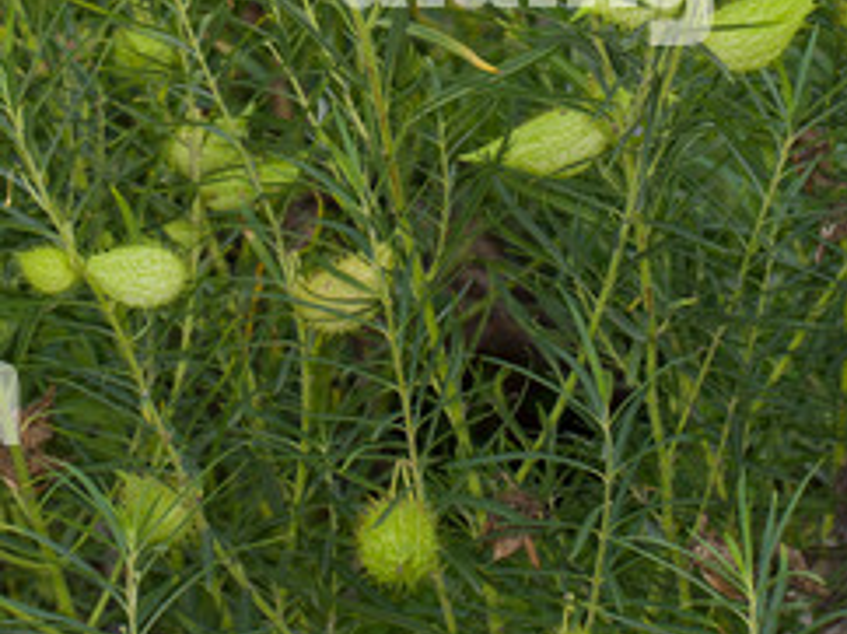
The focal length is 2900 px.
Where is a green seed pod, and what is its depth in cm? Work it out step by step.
Position in the image: (551, 145)
Edge pixels: (467, 159), (614, 131)
Size in the image = sqrt((614 - 467)^2 + (159 - 131)^2) = 150 px
Physical size: about 5.6 cm
Depth = focal length * physical size / size in the image = 2900 * 5.6 / 150 = 108.3 cm
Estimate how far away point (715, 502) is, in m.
1.24
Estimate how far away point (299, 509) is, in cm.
124.5
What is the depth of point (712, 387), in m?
1.25
